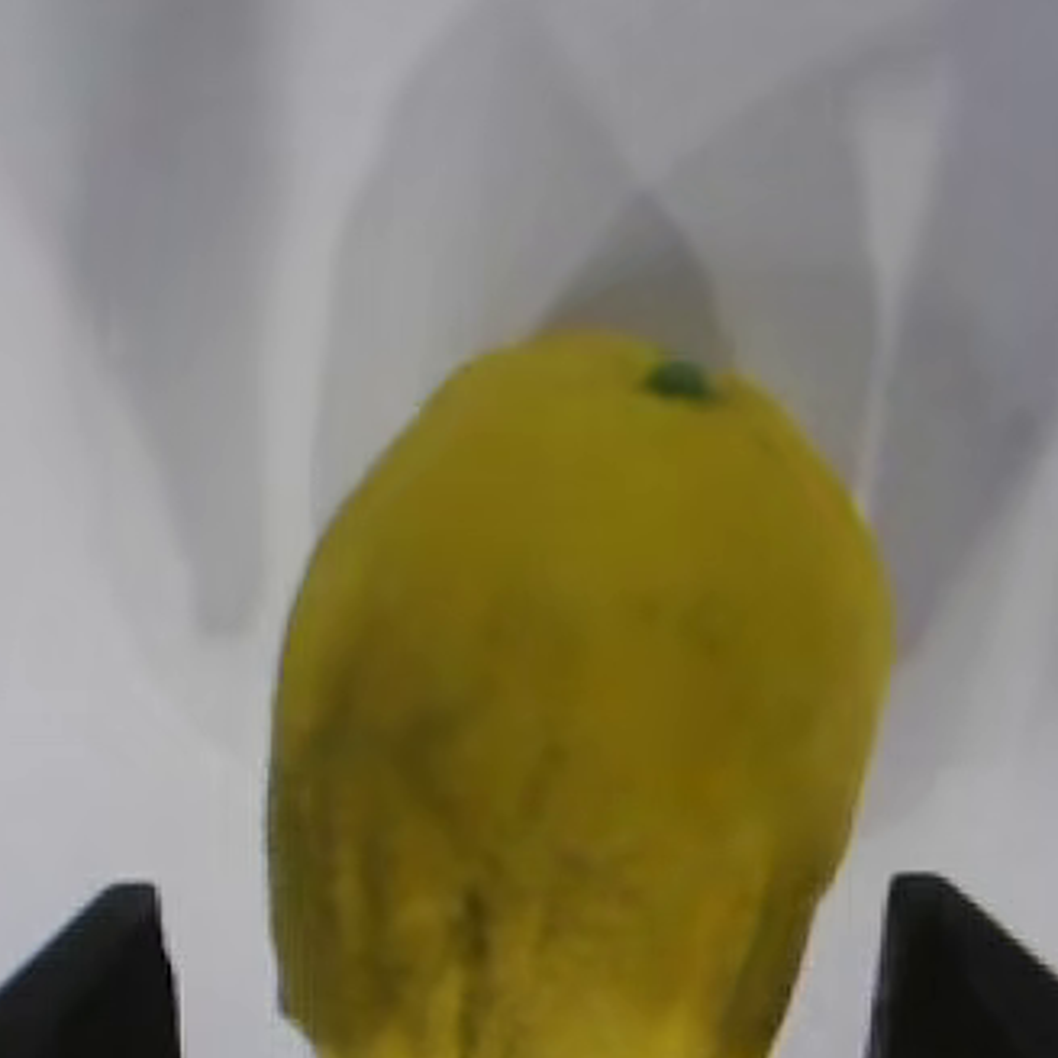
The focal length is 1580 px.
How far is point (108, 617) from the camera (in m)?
0.145
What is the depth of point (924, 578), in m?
0.140
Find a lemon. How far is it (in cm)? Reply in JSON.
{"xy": [569, 766], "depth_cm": 9.9}
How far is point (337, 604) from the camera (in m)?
0.107
